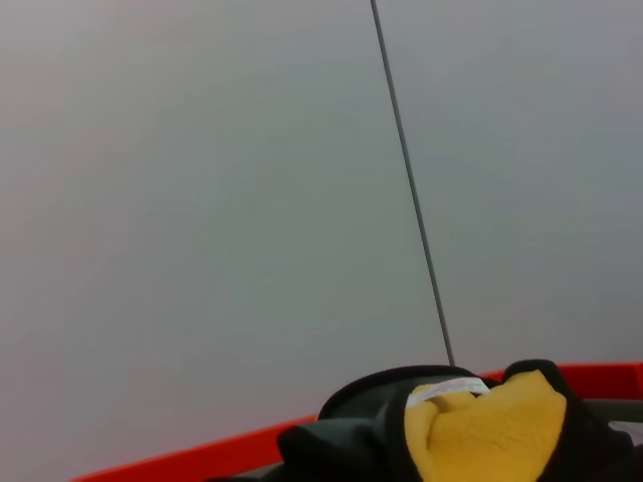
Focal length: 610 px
Ranking point (419, 193) and point (20, 460) by depth, the farther comes out as point (419, 193).
